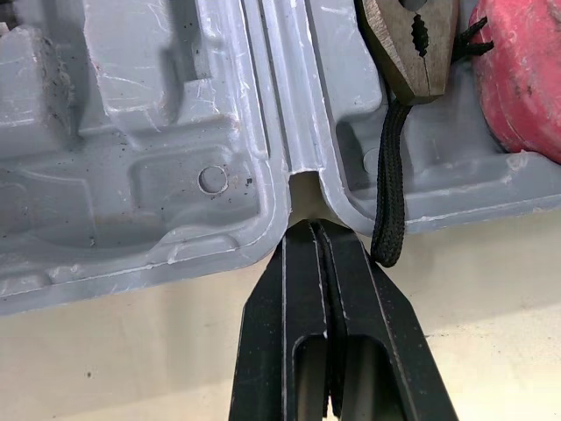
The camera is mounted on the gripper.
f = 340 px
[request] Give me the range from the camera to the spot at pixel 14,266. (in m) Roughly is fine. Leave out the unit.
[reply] 0.09
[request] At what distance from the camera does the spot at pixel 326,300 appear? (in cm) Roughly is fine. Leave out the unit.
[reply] 6
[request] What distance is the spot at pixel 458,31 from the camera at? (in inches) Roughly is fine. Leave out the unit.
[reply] 4
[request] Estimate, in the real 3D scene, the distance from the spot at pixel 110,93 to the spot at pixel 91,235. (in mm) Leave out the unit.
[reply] 46
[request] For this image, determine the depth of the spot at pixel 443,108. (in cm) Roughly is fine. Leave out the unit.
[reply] 11
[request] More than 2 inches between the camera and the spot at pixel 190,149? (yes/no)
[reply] yes
